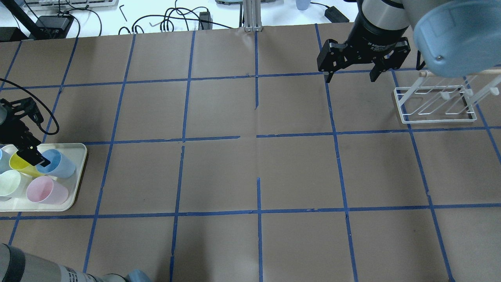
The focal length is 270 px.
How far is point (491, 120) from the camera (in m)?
0.865
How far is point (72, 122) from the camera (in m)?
0.947
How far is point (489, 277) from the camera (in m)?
0.691
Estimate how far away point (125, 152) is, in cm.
88.4
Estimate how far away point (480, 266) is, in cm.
70.0
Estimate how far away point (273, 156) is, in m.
0.854
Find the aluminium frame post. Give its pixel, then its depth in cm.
(252, 19), 101.0 cm
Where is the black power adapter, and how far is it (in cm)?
(332, 13), 117.0 cm
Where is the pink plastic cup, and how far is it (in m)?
(43, 189), 0.805 m
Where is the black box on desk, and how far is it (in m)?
(48, 27), 1.221 m
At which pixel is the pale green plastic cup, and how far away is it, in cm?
(9, 179), 80.5 cm
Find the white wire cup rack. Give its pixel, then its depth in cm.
(440, 102), 88.0 cm
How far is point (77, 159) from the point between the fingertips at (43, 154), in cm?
9.3
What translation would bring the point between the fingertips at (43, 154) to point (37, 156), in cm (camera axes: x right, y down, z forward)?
4.9, 0.3, -8.4
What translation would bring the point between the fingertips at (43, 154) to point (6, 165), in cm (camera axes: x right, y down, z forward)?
-11.3, 3.5, 0.5
